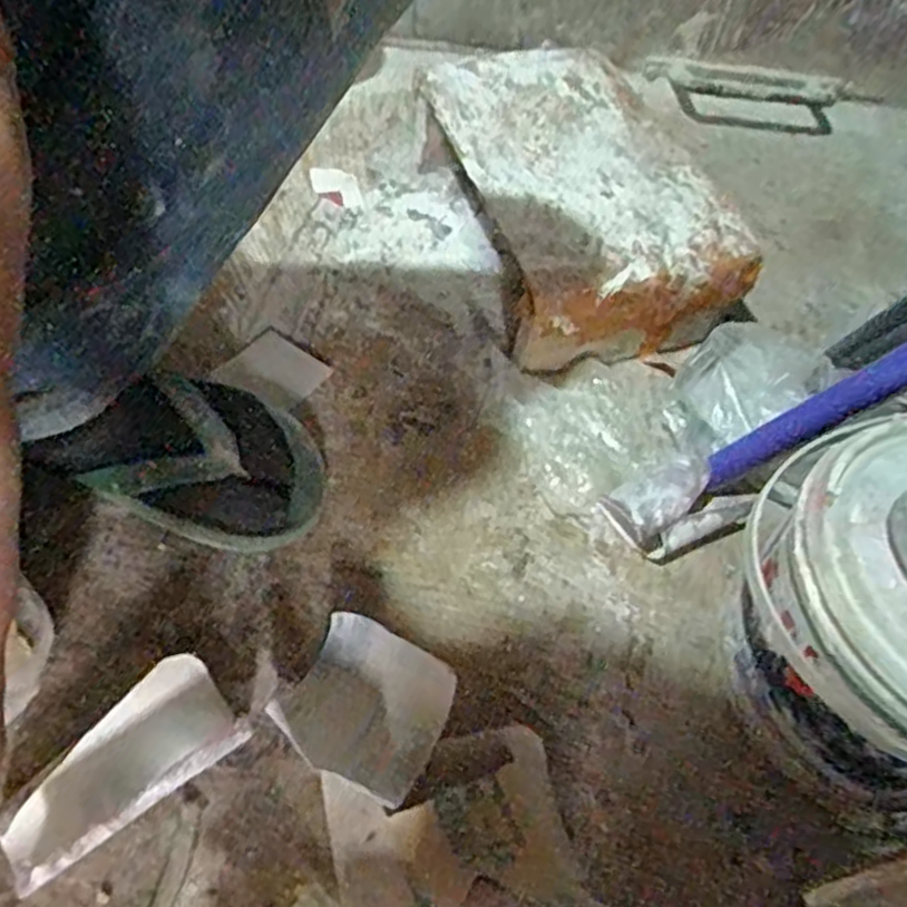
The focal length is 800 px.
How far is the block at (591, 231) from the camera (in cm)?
62.5
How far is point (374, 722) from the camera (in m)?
0.406
